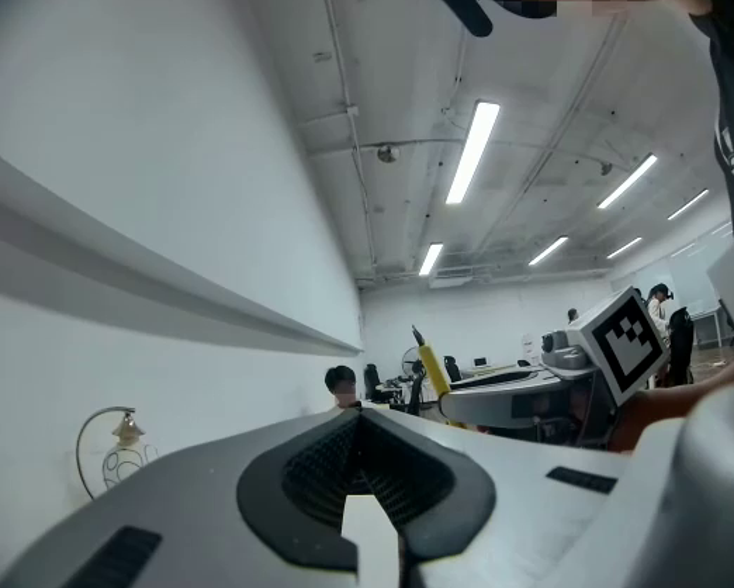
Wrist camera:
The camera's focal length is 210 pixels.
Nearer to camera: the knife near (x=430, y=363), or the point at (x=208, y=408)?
the knife near (x=430, y=363)
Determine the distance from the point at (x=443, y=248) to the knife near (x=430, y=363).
4.60 m
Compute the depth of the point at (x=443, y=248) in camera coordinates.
4.38 m
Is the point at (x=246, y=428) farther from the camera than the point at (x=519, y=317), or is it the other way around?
the point at (x=519, y=317)
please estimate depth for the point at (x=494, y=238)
4.13 m
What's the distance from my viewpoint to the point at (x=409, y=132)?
1.83 m
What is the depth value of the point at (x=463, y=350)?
4.79 m
